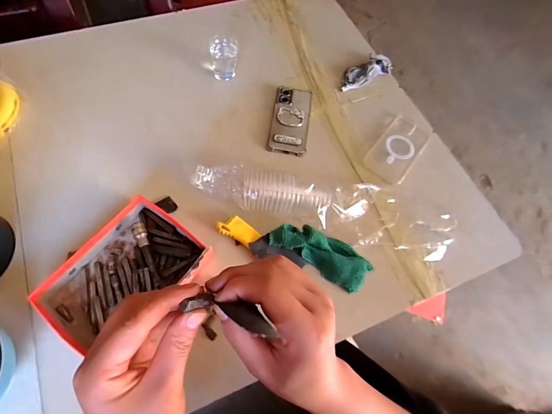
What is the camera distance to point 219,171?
0.522 metres

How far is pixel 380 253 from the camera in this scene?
1.740ft

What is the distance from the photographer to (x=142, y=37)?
0.687m

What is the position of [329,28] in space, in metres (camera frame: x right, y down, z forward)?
(0.124, -0.423, 0.748)

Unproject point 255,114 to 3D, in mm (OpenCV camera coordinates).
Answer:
(-42, -188, 630)

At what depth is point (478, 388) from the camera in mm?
859

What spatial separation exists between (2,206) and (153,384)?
486 mm

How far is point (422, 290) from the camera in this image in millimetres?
524

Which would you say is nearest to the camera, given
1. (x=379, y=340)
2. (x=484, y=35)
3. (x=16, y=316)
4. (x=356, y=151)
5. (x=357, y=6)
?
(x=16, y=316)

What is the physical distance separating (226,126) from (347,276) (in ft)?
1.182

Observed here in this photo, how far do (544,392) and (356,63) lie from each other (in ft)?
3.264

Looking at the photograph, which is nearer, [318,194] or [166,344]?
[166,344]

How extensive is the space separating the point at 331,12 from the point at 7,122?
742 millimetres

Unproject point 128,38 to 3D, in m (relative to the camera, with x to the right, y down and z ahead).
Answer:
(-0.332, -0.379, 0.682)

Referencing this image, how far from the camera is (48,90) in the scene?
23.38 inches

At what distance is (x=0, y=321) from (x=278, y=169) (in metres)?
0.486

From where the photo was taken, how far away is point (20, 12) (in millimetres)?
858

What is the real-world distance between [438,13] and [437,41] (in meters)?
0.123

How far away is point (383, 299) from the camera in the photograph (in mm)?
509

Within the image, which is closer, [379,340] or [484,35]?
[379,340]

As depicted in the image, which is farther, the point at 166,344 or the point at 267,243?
the point at 267,243

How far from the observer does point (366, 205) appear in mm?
568

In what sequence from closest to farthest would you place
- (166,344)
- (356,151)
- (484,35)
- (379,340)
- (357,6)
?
(166,344) < (356,151) < (379,340) < (484,35) < (357,6)
